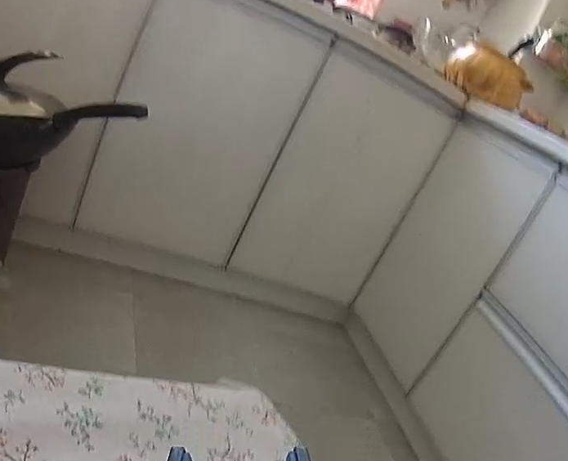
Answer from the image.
nearer the camera? the spot at (x=487, y=332) or the lidded wok seen at (x=16, y=126)
the lidded wok seen at (x=16, y=126)
Is the spot at (x=328, y=166) farther from the camera than the spot at (x=149, y=57), or is it the other way around?
the spot at (x=328, y=166)
I need to know if the spot at (x=206, y=99) is closer than 300cm to the camera. (Y/N)
Y
closest to cam between the spot at (x=561, y=146) and the spot at (x=388, y=347)?
the spot at (x=561, y=146)
How far do you reckon the spot at (x=487, y=332) is from the lidded wok seen at (x=16, y=126)? Give it in centimeters.
96.6cm
Estimate how far the spot at (x=388, y=347) lies from the spot at (x=118, y=242) in the physical scene. Give it in centimeters.
73.2cm
